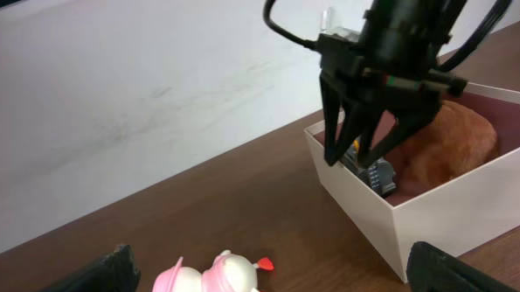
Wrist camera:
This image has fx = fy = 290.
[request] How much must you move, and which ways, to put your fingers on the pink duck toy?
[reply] Left 0.052 m, down 0.158 m, forward 0.116 m
